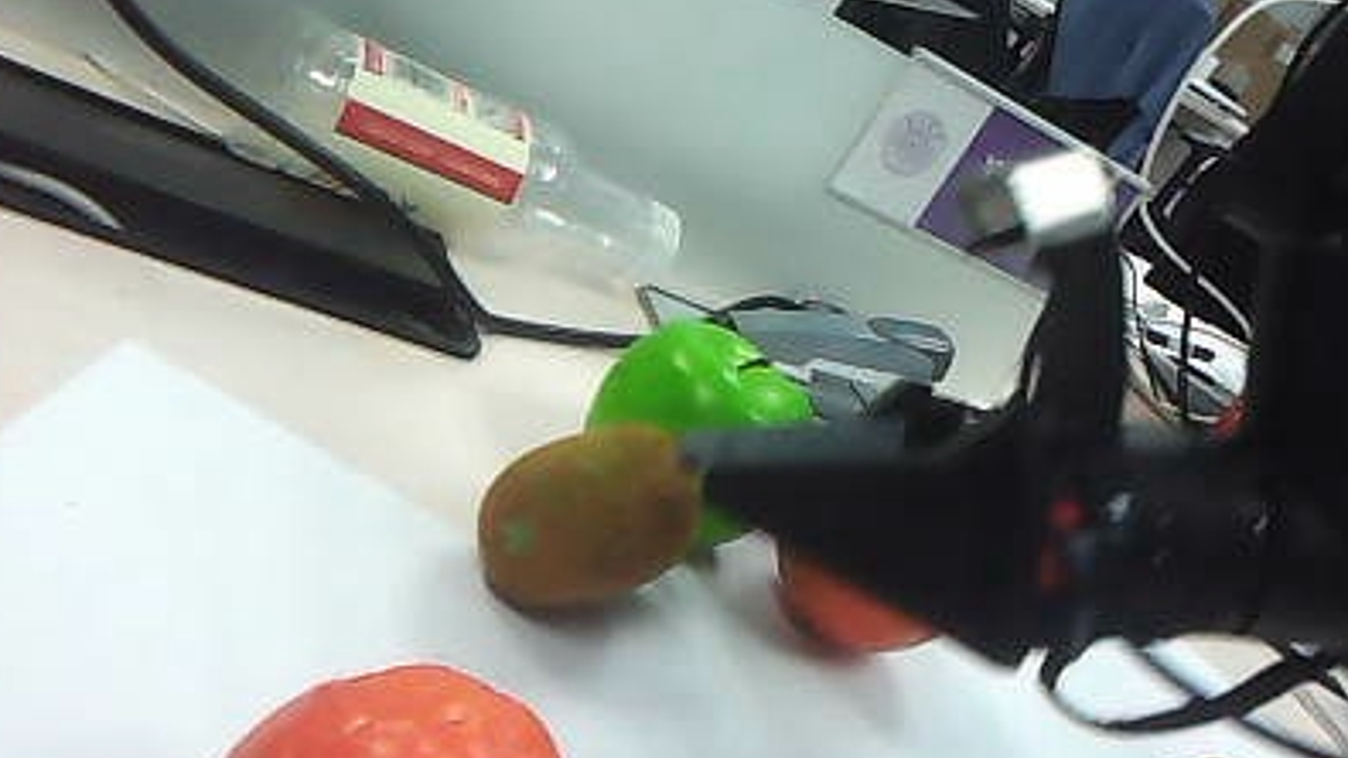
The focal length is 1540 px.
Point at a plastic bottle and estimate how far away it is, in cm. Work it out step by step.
Location: (486, 169)
Edge pixels: (292, 81), (670, 262)
Apparent span = sqrt((670 - 292)^2 + (262 - 81)^2) = 419 px
True span ≈ 19.4 cm
Distance = focal length * true span / apparent span = 1540 * 19.4 / 419 = 71.3 cm
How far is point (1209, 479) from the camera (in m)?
0.419
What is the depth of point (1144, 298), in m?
1.264
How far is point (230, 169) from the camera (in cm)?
60.9
